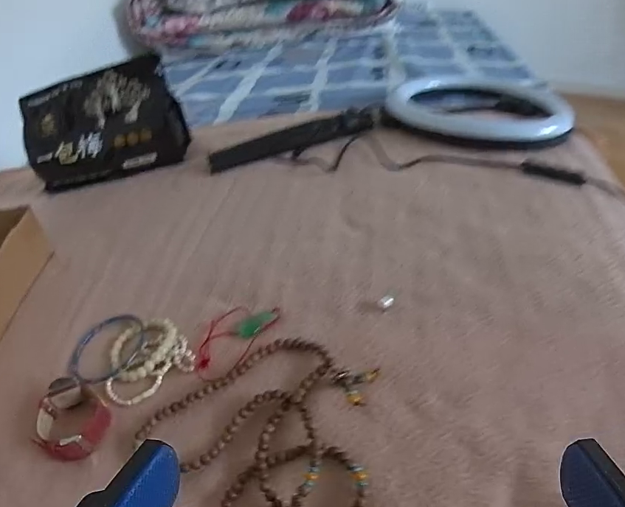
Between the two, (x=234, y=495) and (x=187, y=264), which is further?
(x=187, y=264)

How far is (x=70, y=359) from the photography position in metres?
0.326

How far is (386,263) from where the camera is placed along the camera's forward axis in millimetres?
354

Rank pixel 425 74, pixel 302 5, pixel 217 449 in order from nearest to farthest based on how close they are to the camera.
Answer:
pixel 217 449 < pixel 425 74 < pixel 302 5

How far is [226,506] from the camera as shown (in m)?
0.219

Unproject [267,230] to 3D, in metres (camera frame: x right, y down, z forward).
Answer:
(-0.041, -0.022, 0.415)

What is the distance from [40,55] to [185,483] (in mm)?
972

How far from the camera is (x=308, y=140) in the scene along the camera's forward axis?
1.743 ft

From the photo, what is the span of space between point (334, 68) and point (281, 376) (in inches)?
28.44

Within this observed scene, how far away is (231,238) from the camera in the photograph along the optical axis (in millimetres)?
414

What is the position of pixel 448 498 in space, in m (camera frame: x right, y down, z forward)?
(0.069, 0.127, 0.204)

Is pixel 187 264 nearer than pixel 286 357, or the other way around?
pixel 286 357

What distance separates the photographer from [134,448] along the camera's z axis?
0.838 ft

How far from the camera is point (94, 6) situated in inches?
37.97

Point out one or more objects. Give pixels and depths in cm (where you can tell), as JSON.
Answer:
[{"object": "pink blanket", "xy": [454, 277], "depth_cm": 33.0}, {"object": "black box", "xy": [103, 127], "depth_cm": 53.5}, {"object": "red string", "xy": [240, 330]}, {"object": "long brown bead necklace", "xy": [265, 451]}, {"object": "ring light", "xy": [478, 111]}, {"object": "tiny white bead", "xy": [385, 303], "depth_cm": 31.8}]

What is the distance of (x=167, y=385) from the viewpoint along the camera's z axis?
29.3 centimetres

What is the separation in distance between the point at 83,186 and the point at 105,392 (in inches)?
15.02

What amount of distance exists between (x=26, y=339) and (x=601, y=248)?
0.519 meters
